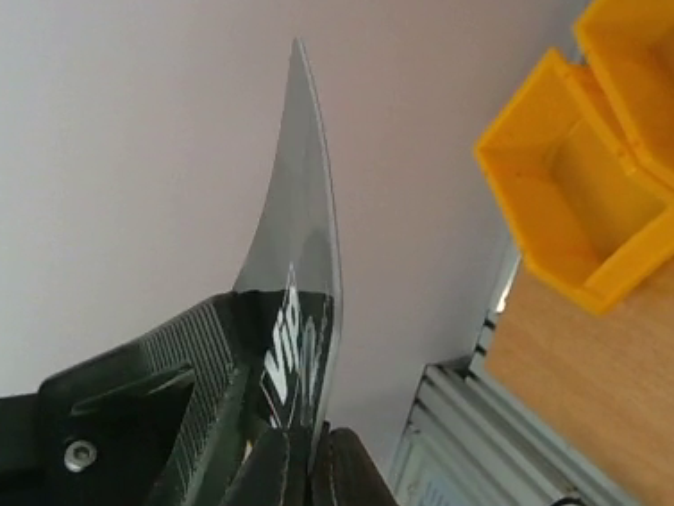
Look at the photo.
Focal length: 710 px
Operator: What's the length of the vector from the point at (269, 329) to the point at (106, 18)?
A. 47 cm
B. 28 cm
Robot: A. 47 cm
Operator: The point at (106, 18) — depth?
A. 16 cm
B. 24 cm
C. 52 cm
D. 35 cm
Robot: C. 52 cm
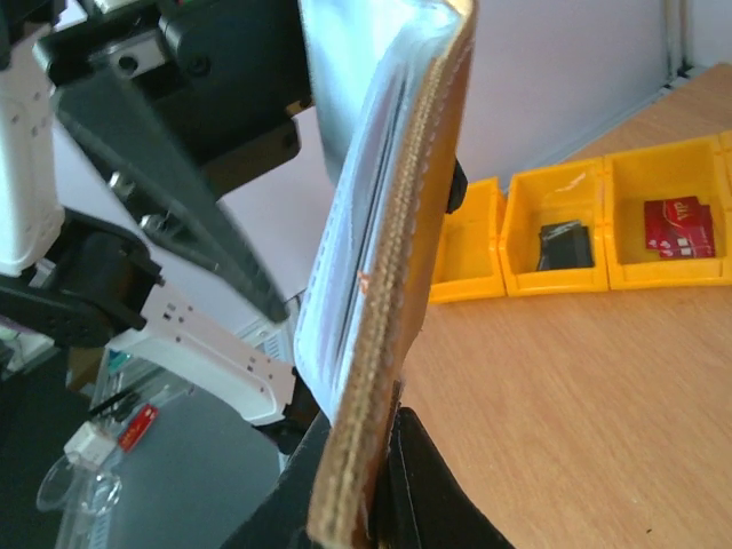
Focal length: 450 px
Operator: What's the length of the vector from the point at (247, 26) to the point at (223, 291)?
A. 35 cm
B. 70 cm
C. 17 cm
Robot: B. 70 cm
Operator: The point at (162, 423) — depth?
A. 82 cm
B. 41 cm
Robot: A. 82 cm
